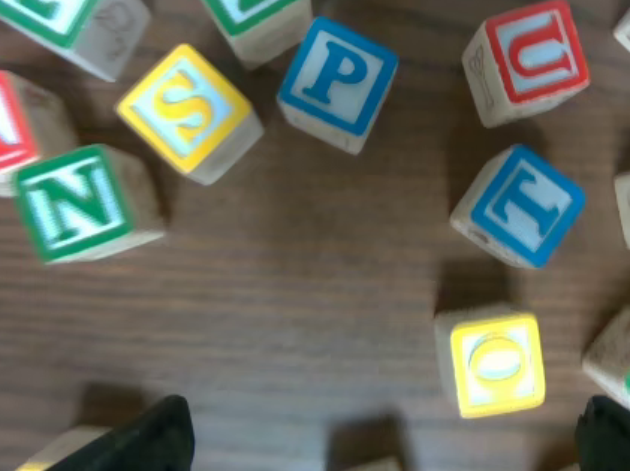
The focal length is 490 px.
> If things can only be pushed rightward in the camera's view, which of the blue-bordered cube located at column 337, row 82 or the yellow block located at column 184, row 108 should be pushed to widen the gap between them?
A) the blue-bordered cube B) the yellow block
A
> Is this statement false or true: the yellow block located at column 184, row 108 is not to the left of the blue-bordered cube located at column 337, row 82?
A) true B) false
B
